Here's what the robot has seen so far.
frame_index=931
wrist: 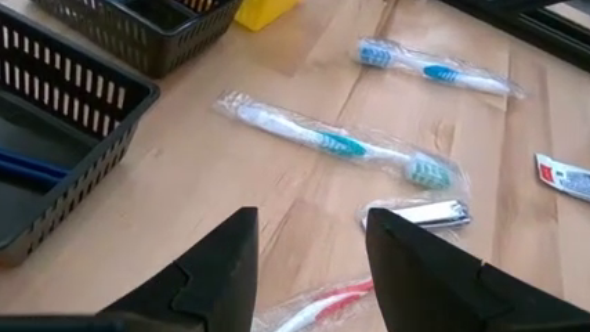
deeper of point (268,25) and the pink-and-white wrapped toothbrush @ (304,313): point (268,25)
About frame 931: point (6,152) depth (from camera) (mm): 227
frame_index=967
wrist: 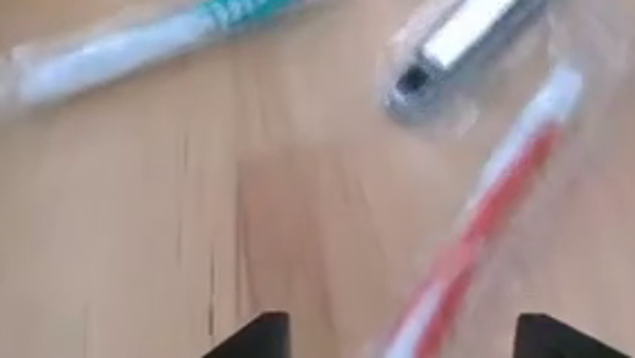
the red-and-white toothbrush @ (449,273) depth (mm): 169
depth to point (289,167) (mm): 196
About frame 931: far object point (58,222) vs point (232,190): point (232,190)
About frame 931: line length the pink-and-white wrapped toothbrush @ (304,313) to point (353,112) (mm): 171
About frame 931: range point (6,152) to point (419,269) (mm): 230
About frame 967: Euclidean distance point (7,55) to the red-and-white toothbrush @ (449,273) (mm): 163
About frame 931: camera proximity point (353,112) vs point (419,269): point (419,269)
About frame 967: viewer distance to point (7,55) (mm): 243
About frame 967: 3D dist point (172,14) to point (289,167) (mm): 70
